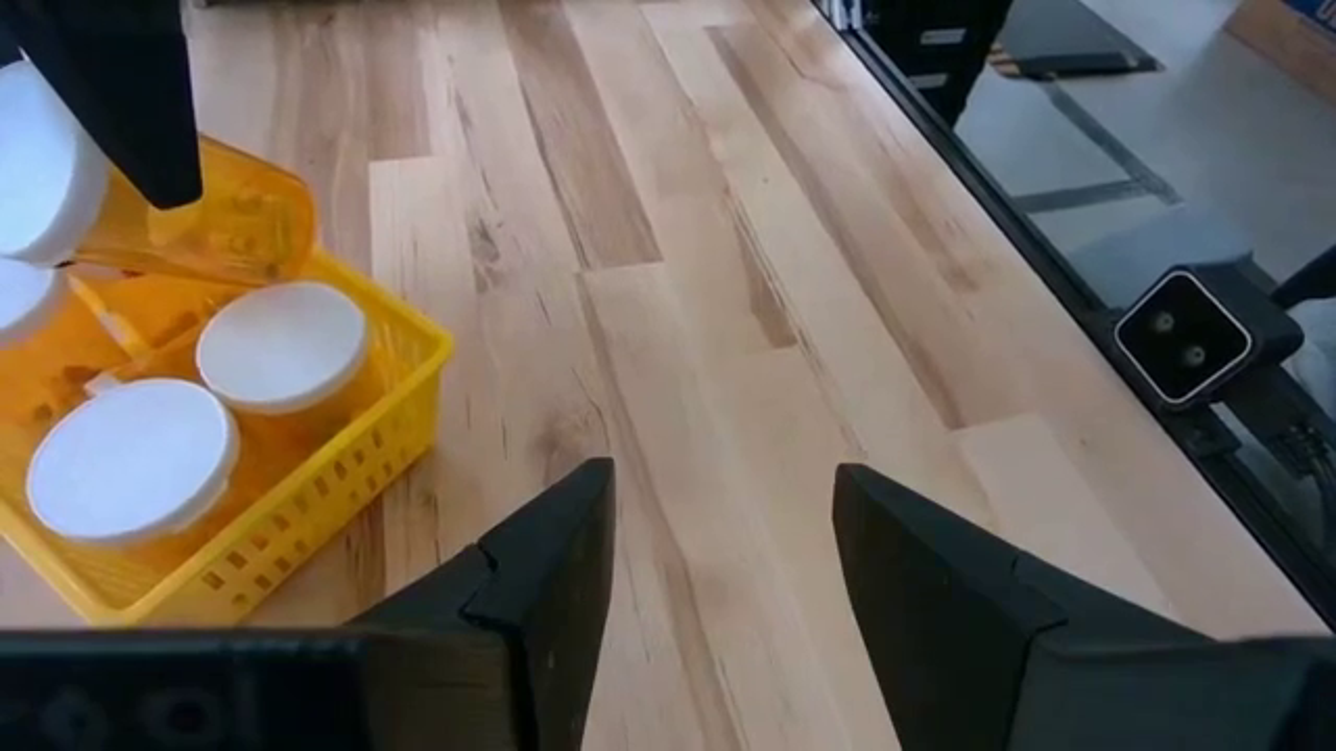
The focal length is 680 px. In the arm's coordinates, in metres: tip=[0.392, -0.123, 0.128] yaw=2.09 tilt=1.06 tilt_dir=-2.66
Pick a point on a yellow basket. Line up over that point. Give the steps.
Yellow basket: at (201, 591)
Where the gripper would land: (680, 715)
Gap right in the image ≈ -0.129 m
Gap up in the image ≈ 0.014 m
Image right, in the arm's axes = (cos(yaw), sin(yaw)) = (cos(2.09), sin(2.09)) = (-0.496, 0.868)
Image up, in the arm's axes = (-sin(yaw), cos(yaw)) = (-0.868, -0.496)
Move = gap right × image right + gap up × image up = -0.129 × (-0.496, 0.868) + 0.014 × (-0.868, -0.496) = (0.052, -0.119) m
New position = tip + move = (0.392, -0.123) + (0.052, -0.119) = (0.444, -0.242) m
Distance to move = √(0.052² + (-0.119)²) = 0.130 m
Lined up before the move (within 0.02 m)? 0.130 ≥ 0.02, so no
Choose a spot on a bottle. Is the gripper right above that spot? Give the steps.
Bottle: at (234, 238)
Where the gripper would land: (680, 715)
Gap right in the image ≈ -0.138 m
Gap up in the image ≈ 0.102 m
Image right, in the arm's axes = (cos(yaw), sin(yaw)) = (cos(2.09), sin(2.09)) = (-0.496, 0.868)
Image up, in the arm's axes = (-sin(yaw), cos(yaw)) = (-0.868, -0.496)
Move = gap right × image right + gap up × image up = -0.138 × (-0.496, 0.868) + 0.102 × (-0.868, -0.496) = (-0.020, -0.170) m
New position = tip + move = (0.392, -0.123) + (-0.020, -0.170) = (0.372, -0.293) m
Distance to move = √((-0.020)² + (-0.170)²) = 0.171 m
Lined up (within 0.02 m)? 0.171 ≥ 0.02, so no
